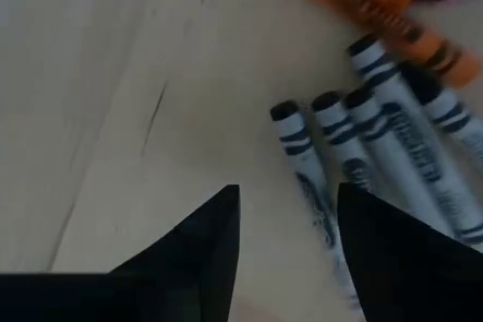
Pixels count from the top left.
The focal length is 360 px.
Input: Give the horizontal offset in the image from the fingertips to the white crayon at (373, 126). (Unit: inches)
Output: Approximately 0.9 in right.
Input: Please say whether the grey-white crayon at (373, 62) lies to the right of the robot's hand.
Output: Yes
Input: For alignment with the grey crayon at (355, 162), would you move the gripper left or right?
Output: From what I can see, right.
